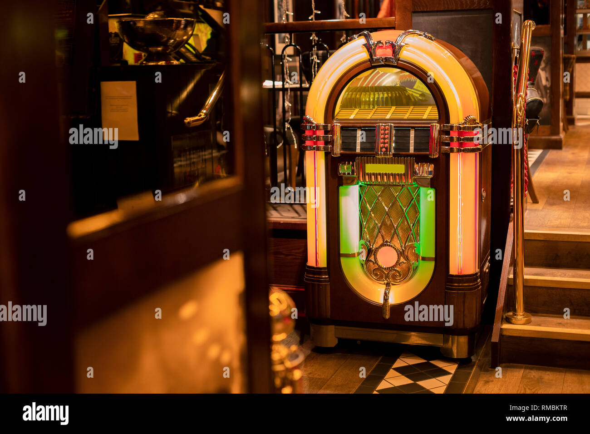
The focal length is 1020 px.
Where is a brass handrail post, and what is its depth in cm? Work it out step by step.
Location: (521, 175)
Edges: (516, 322), (528, 19)
Apparent size = √((528 − 516)² + (322 − 19)²) = 303 px
Real size ≈ 140.5 cm
Distance from the camera = focal length × real size ÷ apparent size = 1020 × 140.5 ÷ 303 = 473.0 cm
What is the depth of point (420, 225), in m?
4.840
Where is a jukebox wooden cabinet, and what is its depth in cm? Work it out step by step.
Location: (399, 193)
Edges: (394, 30), (399, 342)
Apparent size = √((399 − 394)² + (342 − 30)²) = 312 px
Real size ≈ 147.0 cm
Distance from the camera = focal length × real size ÷ apparent size = 1020 × 147.0 ÷ 312 = 480.6 cm
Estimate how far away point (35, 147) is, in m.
1.934
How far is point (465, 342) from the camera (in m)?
4.792
